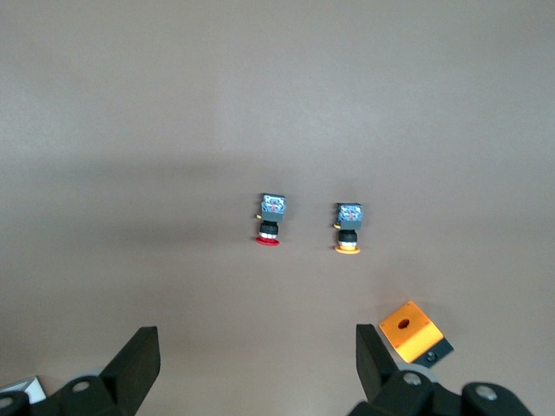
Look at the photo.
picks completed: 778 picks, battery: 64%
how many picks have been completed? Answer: 778 picks
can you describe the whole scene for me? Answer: two small blue and black gadgets, one with a red end and one with a yellow-orange end, sit on a plain grey surface. black gripper fingers poke in at the bottom, and there's an orange-yellow block-like object with a dark base by the right one. a bit of something pale shows in the bottom left corner.
please estimate depth for the point at 349,227 Answer: About 20.3 inches
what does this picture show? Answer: a mostly empty grey surface with two little blue and black parts, an orange-yellow block-like piece, and black gripper fingers along the bottom edge.
34 inches — is the spot at 235,42 closer than that to the camera? Write 1 for yes and 0 for no. Answer: 1
How far is the spot at 246,35 to the point at 349,227? Answer: About 12.5 inches
